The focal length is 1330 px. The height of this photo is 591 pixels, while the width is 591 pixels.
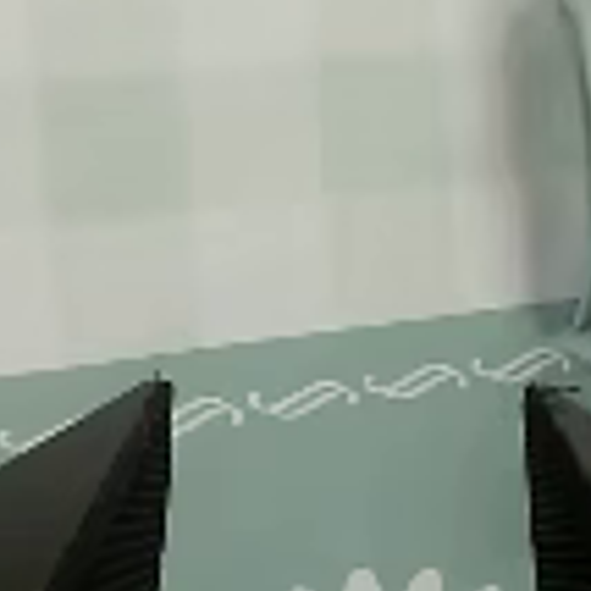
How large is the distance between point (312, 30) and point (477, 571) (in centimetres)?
16.6

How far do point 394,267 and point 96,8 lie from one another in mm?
110

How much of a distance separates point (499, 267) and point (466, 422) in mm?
47

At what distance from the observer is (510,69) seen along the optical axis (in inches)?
15.12

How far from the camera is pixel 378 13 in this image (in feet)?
1.219

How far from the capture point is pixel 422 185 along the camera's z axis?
380 millimetres

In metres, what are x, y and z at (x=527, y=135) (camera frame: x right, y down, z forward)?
(0.068, -0.047, 0.388)

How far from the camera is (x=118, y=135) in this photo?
0.356 meters

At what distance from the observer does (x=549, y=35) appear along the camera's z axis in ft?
1.267

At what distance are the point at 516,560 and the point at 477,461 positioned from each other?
0.110 ft

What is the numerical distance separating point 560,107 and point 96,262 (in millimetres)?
143

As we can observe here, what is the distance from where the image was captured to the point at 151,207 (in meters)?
0.360

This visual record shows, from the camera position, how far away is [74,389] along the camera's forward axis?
0.359 m

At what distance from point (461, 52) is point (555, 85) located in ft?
0.103

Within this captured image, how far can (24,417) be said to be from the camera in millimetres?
357

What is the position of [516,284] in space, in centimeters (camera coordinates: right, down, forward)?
(6.5, -0.3, 39.1)

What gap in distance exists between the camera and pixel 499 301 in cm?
39.0

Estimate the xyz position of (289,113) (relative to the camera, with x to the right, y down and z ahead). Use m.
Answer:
(-0.002, -0.051, 0.368)
